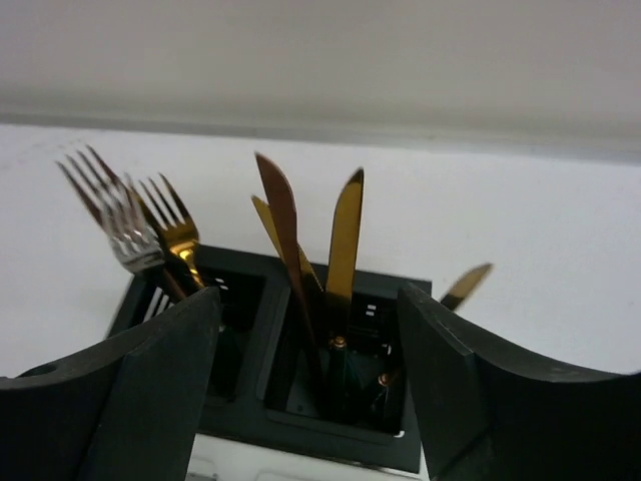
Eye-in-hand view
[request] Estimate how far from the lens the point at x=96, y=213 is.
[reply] 9.2 inches
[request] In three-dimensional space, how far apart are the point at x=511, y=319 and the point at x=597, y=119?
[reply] 10.7 inches
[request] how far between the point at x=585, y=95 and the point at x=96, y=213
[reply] 18.9 inches
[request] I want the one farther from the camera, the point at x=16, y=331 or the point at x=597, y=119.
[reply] the point at x=597, y=119
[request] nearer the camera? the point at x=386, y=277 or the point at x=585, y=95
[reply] the point at x=386, y=277
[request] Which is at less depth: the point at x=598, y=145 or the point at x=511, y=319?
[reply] the point at x=511, y=319
